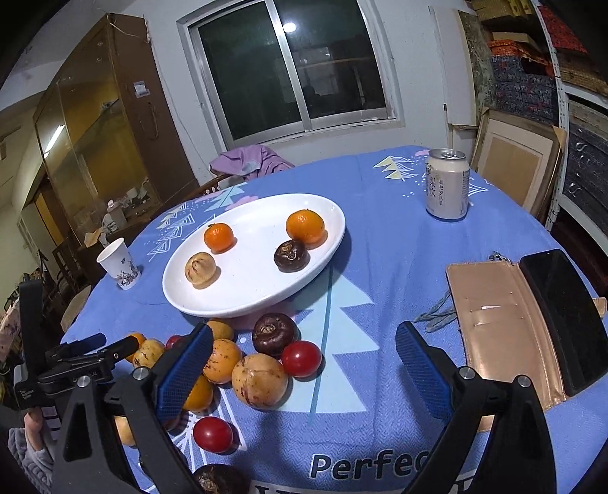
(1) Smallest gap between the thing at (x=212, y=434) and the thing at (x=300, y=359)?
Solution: 6 centimeters
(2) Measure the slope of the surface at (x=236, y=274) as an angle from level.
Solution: 1 deg
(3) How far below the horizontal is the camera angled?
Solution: 34 deg
